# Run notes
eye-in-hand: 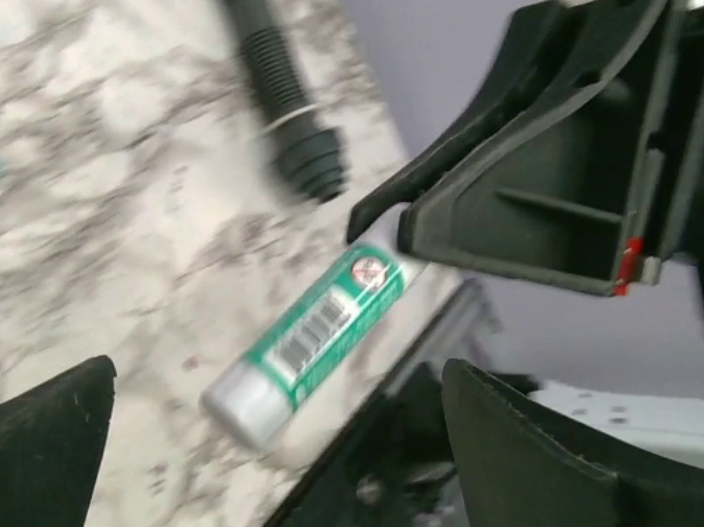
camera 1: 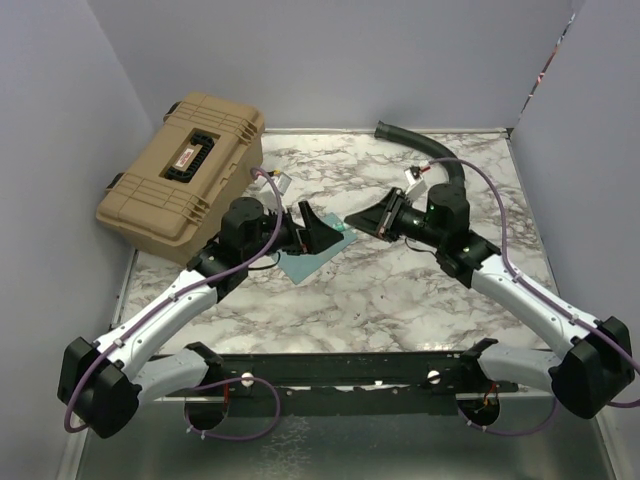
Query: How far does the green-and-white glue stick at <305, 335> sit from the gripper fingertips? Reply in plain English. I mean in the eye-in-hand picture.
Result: The separation between the fingertips and the green-and-white glue stick at <305, 335> measures 1.9 centimetres.
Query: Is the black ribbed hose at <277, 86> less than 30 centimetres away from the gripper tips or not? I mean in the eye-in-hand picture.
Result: no
